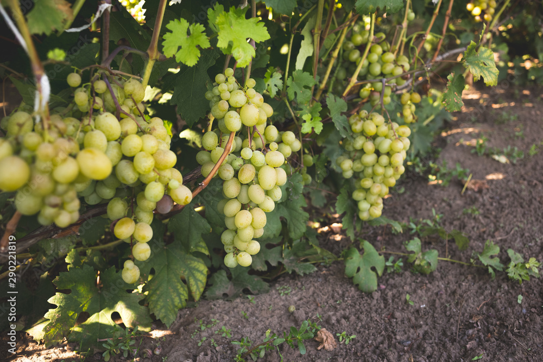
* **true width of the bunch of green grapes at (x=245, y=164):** 118 mm
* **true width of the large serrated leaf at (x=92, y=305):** 143 mm
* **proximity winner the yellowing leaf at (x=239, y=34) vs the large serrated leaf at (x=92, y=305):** the yellowing leaf
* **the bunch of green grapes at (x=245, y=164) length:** 230 mm
